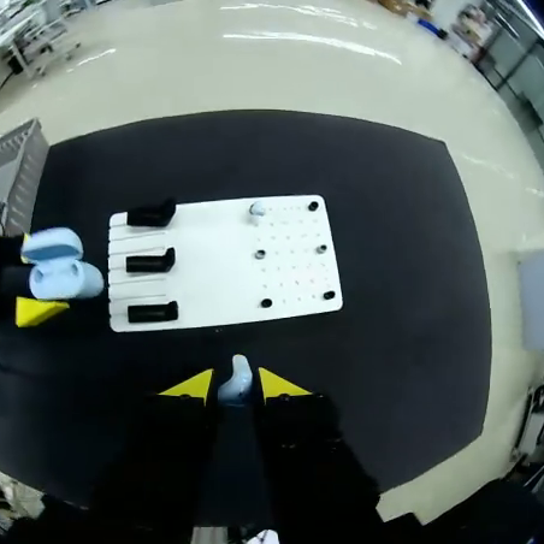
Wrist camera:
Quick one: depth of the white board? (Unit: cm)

30.8 cm.

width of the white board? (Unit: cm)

15.9 cm.

